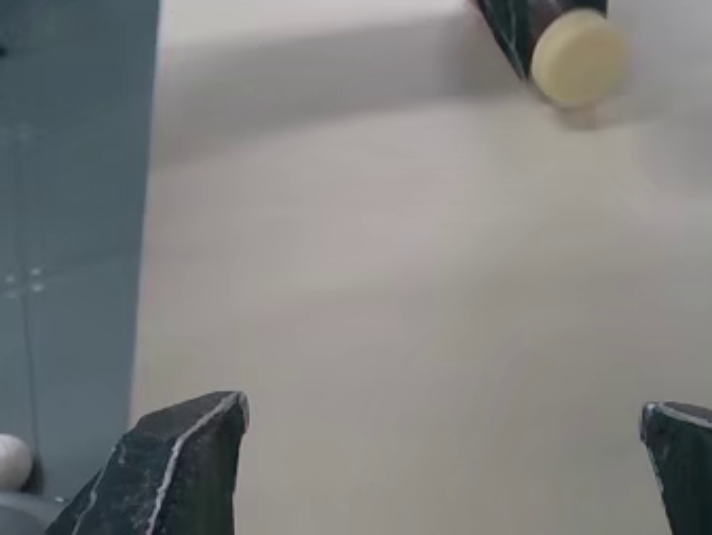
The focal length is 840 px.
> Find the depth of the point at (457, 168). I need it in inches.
12.1
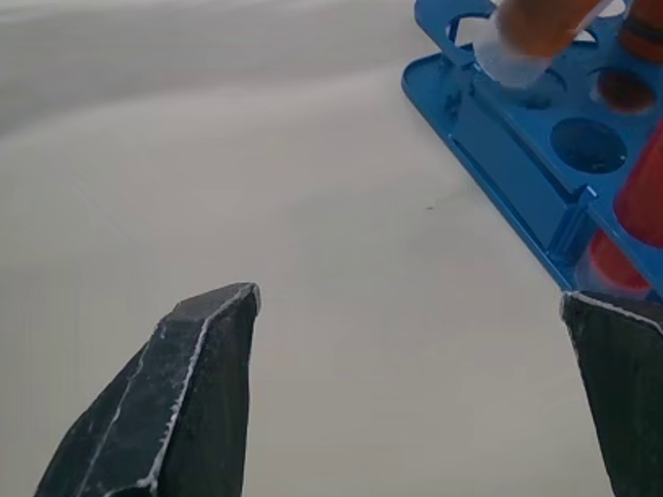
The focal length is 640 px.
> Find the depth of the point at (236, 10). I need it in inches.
12.8
